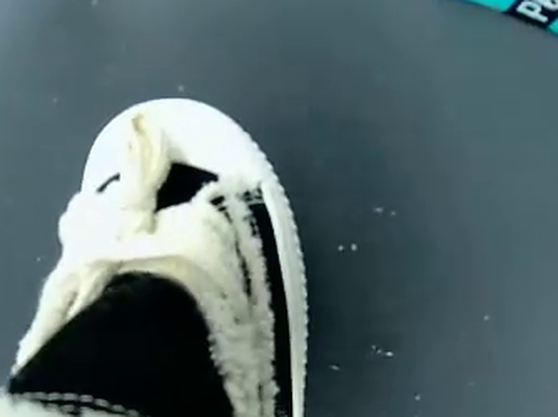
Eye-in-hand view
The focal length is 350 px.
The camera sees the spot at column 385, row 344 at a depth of 16.4 centimeters.
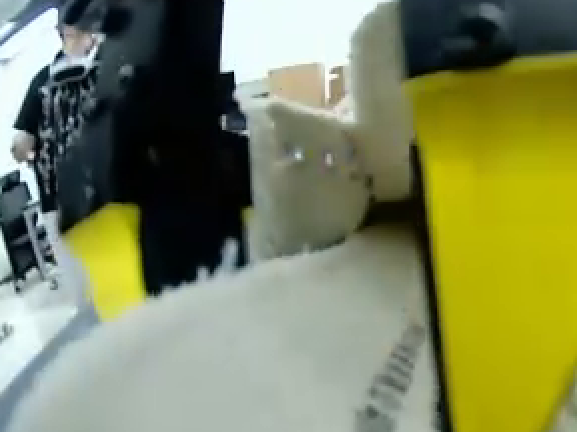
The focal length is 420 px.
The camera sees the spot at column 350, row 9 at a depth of 279.3 centimeters.
